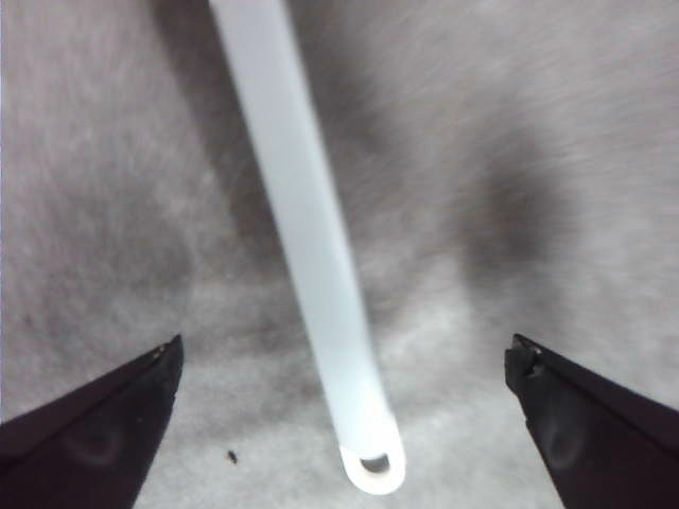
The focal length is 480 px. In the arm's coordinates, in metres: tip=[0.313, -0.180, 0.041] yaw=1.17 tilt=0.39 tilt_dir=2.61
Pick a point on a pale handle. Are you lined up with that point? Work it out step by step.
Pale handle: pixel (307, 255)
Spot straight below the gripper: (344, 343)
Gap right in the picture ≈ -0.011 m
Gap up in the picture ≈ 0.027 m
Picture right, in the arm's axes = (cos(yaw), sin(yaw)) = (cos(1.17), sin(1.17)) = (0.390, 0.921)
Picture up, in the arm's axes = (-sin(yaw), cos(yaw)) = (-0.921, 0.390)
Move = gap right · picture right + gap up · picture up = -0.011 · (0.390, 0.921) + 0.027 · (-0.921, 0.390) = (-0.029, 0.000) m
New position = tip + move = (0.313, -0.180) + (-0.029, 0.000) = (0.284, -0.180) m
Distance to move = √((-0.029)² + 0.000²) = 0.029 m
Lined up (within 0.02 m)? 0.029 ≥ 0.02, so no
